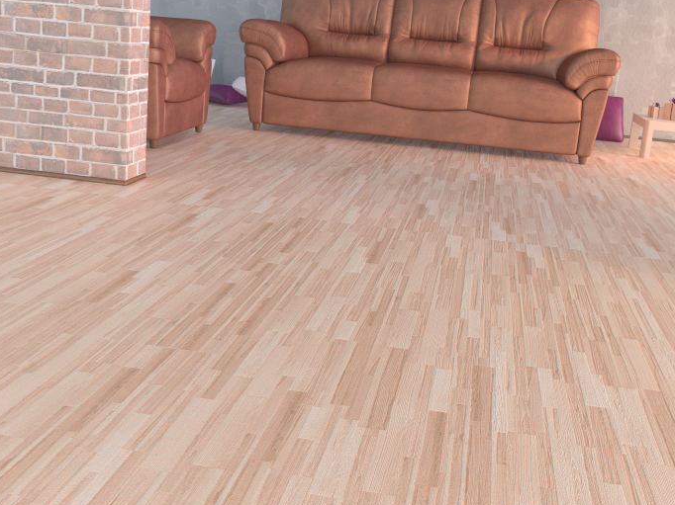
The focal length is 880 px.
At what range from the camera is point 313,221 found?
10.0 feet

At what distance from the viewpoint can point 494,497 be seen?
1361 mm

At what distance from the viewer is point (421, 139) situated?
508cm

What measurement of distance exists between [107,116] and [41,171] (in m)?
0.36

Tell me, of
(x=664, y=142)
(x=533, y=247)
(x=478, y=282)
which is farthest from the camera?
(x=664, y=142)

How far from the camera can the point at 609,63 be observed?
477cm

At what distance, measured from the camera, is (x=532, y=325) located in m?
2.16

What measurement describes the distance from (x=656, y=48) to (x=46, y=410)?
231 inches

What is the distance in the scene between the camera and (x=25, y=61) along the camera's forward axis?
3352mm

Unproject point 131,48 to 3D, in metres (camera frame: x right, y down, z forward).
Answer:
(-0.77, -0.77, 3.29)

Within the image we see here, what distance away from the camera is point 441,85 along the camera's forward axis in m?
4.95

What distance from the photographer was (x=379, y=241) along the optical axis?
2859 mm

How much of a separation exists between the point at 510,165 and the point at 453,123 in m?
0.49

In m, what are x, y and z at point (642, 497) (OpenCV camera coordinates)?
(0.48, 0.39, 1.39)

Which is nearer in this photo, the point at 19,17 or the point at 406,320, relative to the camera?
the point at 406,320

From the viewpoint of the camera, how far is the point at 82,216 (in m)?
2.87

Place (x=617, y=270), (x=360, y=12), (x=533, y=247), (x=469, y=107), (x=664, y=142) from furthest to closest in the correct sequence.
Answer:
1. (x=664, y=142)
2. (x=360, y=12)
3. (x=469, y=107)
4. (x=533, y=247)
5. (x=617, y=270)

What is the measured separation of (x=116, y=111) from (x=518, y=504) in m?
2.46

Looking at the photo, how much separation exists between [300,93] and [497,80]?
1.14 m

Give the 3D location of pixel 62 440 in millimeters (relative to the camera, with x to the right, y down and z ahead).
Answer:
(-441, 302, 1436)

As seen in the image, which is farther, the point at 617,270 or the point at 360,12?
the point at 360,12

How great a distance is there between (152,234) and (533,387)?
139 cm

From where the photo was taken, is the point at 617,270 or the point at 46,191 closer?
the point at 617,270
